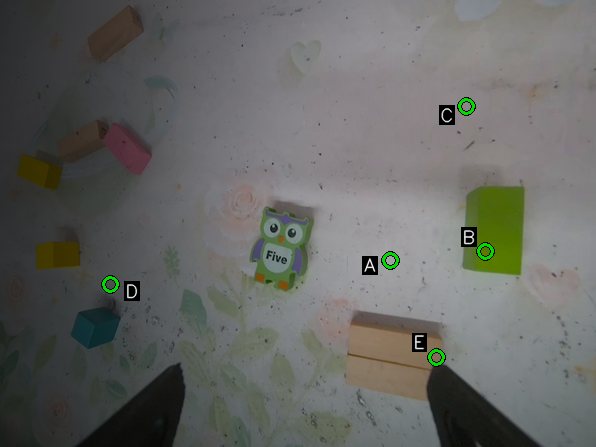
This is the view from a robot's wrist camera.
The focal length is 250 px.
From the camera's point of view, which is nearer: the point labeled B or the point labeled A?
the point labeled B
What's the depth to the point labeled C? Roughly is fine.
22 cm
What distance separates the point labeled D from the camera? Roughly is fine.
32 cm
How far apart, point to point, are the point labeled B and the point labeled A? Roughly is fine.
7 cm
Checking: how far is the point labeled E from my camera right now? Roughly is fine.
20 cm
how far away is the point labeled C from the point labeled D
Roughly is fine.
43 cm
